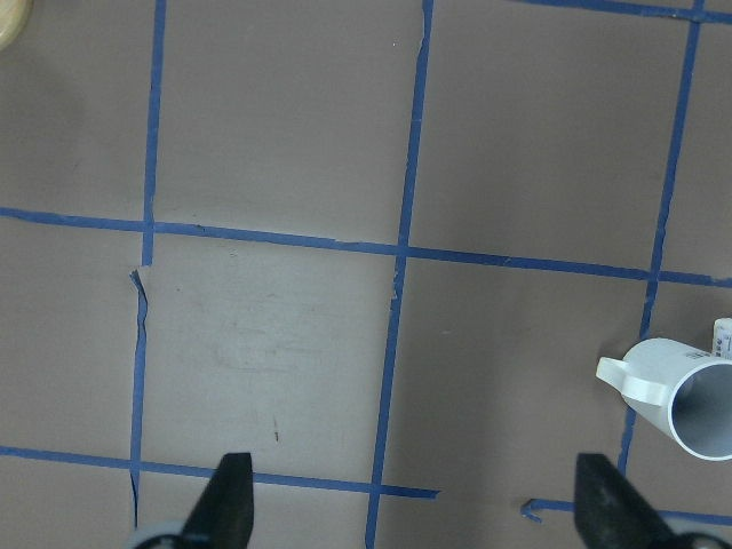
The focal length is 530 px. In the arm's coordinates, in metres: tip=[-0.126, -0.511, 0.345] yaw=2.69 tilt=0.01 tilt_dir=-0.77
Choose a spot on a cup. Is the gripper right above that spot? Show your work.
Cup: pixel (686, 406)
Going straight down, the gripper lands at: (385, 299)
Error right in the image ~ 0.283 m
Error up in the image ~ -0.103 m
Image right, in the arm's axes = (cos(yaw), sin(yaw)) = (cos(2.69), sin(2.69)) = (-0.900, 0.436)
Image up, in the arm's axes = (-sin(yaw), cos(yaw)) = (-0.436, -0.900)
Move = error right * image right + error up * image up = 0.283 * (-0.900, 0.436) + (-0.103) * (-0.436, -0.900) = (-0.210, 0.216) m
Goal = tip + move = (-0.126, -0.511) + (-0.210, 0.216) = (-0.336, -0.295) m
Length of the move = sqrt((-0.210)**2 + 0.216**2) = 0.301 m
Lined up (within 0.02 m)? 0.301 >= 0.02, so no
